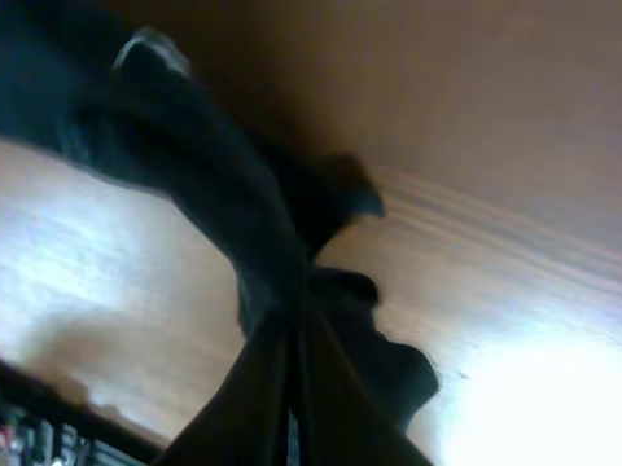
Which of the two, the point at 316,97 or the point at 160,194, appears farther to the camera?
the point at 160,194

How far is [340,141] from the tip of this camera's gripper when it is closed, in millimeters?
234

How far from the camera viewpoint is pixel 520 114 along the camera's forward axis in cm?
27.1

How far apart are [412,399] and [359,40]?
0.889 feet

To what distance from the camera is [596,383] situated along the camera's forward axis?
304 mm

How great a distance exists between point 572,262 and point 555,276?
0.046ft

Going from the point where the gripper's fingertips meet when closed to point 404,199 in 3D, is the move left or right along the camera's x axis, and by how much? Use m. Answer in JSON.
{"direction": "right", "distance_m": 0.071}

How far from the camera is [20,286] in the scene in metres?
0.432

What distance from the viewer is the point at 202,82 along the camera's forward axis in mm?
319

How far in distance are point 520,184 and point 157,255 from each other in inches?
11.65

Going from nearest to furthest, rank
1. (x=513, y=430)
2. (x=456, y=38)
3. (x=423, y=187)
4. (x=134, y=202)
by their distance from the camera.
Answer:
(x=456, y=38), (x=423, y=187), (x=513, y=430), (x=134, y=202)

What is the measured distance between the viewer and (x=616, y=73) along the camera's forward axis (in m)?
0.252

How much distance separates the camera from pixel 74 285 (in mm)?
411

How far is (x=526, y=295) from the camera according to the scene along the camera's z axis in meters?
0.300

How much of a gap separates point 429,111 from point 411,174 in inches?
1.69

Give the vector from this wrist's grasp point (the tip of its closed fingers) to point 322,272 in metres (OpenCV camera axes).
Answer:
(0.013, -0.003, 0.240)

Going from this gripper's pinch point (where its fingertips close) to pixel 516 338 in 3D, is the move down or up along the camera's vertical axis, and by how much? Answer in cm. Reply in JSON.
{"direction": "down", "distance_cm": 4.2}

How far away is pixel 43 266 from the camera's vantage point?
16.35 inches

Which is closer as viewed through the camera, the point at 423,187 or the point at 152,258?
the point at 423,187

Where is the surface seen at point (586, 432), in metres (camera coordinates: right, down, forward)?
(0.202, 0.147, 0.316)

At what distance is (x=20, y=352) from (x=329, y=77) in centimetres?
45.5

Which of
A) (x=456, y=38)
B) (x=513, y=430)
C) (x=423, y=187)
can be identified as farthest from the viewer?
(x=513, y=430)

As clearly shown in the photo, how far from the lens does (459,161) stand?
0.288 meters

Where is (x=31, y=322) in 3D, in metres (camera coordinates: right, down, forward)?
(-0.305, 0.098, 0.442)

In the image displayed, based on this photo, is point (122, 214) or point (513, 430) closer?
point (513, 430)

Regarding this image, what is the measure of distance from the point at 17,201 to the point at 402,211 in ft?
1.211

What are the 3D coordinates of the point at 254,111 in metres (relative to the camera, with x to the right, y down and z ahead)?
(-0.043, -0.091, 0.314)
